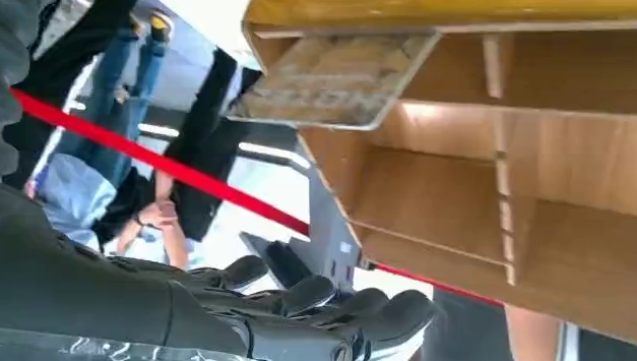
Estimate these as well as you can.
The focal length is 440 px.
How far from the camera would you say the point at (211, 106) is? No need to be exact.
Depth: 7 ft.
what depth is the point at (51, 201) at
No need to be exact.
About 7 ft from the camera.
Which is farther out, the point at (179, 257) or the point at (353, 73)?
Farther: the point at (179, 257)
